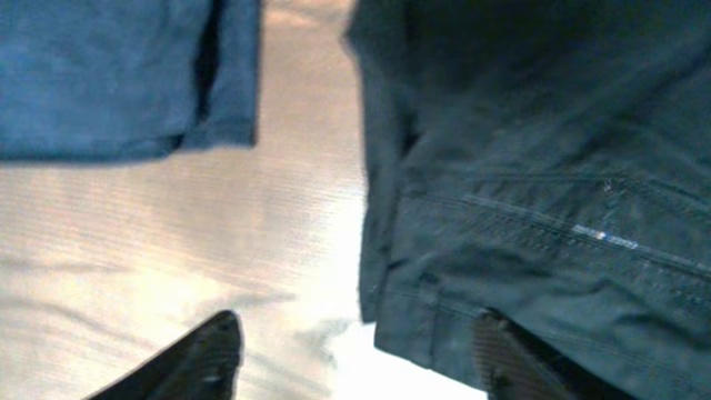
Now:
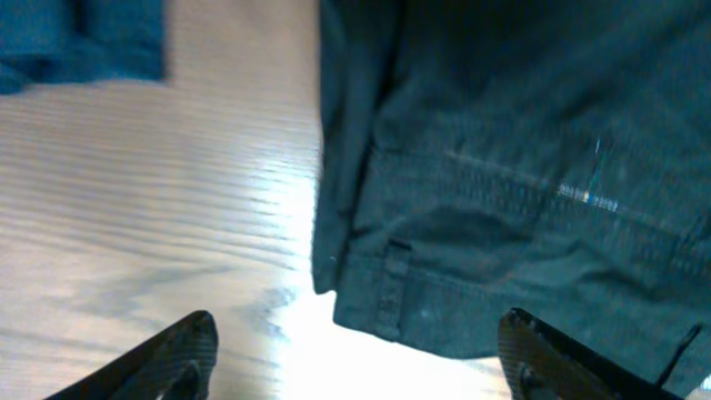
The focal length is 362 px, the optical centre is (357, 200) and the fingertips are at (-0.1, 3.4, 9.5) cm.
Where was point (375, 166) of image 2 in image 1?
[405, 208]
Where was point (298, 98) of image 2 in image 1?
[347, 155]
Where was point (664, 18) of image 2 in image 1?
[658, 72]
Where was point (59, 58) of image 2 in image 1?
[188, 135]
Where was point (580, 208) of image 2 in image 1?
[596, 245]
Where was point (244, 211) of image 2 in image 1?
[306, 248]
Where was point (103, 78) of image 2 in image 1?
[212, 148]
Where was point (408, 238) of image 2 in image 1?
[438, 271]
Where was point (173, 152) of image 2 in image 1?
[255, 201]
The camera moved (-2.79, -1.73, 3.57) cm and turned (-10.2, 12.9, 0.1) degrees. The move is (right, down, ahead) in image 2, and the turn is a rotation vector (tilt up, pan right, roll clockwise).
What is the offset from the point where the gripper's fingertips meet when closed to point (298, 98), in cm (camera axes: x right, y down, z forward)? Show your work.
Same point in image 1: (347, 155)
Lens distortion: small
Without the rotation = (347, 155) rotated by (10.2, -12.9, -0.1) degrees = (261, 84)
Shift in x = 261 − 298 = -37 px
Pixels from centre = 261 − 357 = -96 px
Depth = (focal length × move right − pixels from centre × move ahead) / shift = (362 × (-2.79) − (-96) × 3.57) / (-37) = (-1009.98 − (-342.72)) / (-37) = -667.26 / (-37) = 18.0 cm
Right of the camera = (x − centre x) × depth / focal length = (298 − 357) × 18.0 / 362 = -2.9 cm
Down from the camera = (y − centre y) × depth / focal length = (98 − 200) × 18.0 / 362 = -5.1 cm
Offset = (right, down, depth) − fingertips = (-2.9, -5.1, 18.0) − (-0.1, 3.4, 9.5) = (-2.8, -8.5, 8.5) cm
Between the fingers? no
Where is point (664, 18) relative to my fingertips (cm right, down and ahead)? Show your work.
Same point in image 1: (658, 72)
Lens distortion: small
Without the rotation = (658, 72) rotated by (10.2, -12.9, -0.1) degrees = (556, 19)
Shift in x = 556 − 664 = -108 px
Pixels from centre = 556 − 357 = 199 px
Depth = (focal length × move right − pixels from centre × move ahead) / shift = (362 × (-2.79) − 199 × 3.57) / (-108) = (-1009.98 − 710.43) / (-108) = -1720.41 / (-108) = 15.9 cm
Right of the camera ≈ 13.7 cm
Down from the camera ≈ -8.1 cm
Offset = (right, down, depth) − fingertips = (13.7, -8.1, 15.9) − (-0.1, 3.4, 9.5) = (13.8, -11.5, 6.4) cm
Between the fingers? no
